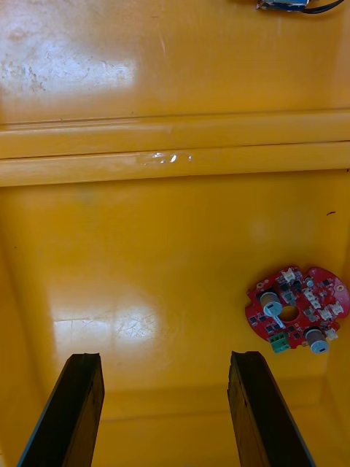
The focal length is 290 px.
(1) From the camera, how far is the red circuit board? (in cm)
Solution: The red circuit board has a depth from the camera of 25.2 centimeters.
